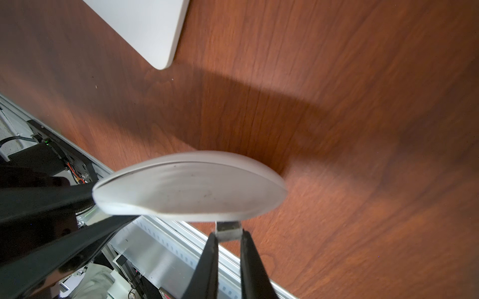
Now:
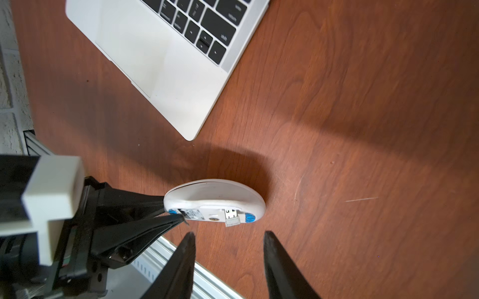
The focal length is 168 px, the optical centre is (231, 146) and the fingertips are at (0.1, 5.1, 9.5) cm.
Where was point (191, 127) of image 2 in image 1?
[159, 43]
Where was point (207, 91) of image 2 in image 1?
out of view
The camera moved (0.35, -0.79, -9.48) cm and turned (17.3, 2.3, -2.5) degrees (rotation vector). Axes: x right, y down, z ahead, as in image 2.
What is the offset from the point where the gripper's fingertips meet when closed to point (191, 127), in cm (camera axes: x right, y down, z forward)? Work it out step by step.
In image 1: (159, 43)
Lens distortion: small
With the camera's turn undone = (159, 43) rotated by (-17.3, -2.3, 2.5) degrees = (163, 100)
Shift in x = 163 - 191 = -28 px
Pixels from centre = 163 - 231 = -68 px
Depth = (focal length * move right - pixels from centre * move ahead) / shift = (168 * 0.35 - (-68) * (-9.48)) / (-28) = (58.8 - 644.64) / (-28) = -585.84 / (-28) = 20.9 cm
Right of the camera = (x - centre x) * depth / focal length = (191 - 231) * 20.9 / 168 = -5.0 cm
Down from the camera = (y - centre y) * depth / focal length = (127 - 146) * 20.9 / 168 = -2.4 cm
Offset = (right, down, depth) - fingertips = (-5.0, -2.4, 20.9) - (0.1, 5.1, 9.5) = (-5.1, -7.5, 11.4) cm
Is that point where the fingertips would close? no
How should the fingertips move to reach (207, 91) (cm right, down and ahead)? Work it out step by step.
In image 1: out of view, so can't triangulate
Estimated depth ≈ 19.3 cm
Right of the camera ≈ -2.8 cm
Down from the camera ≈ -5.9 cm
Offset = (right, down, depth) - fingertips = (-2.8, -5.9, 19.3) - (0.1, 5.1, 9.5) = (-2.9, -11.0, 9.8) cm
Is that point where the fingertips would close? no
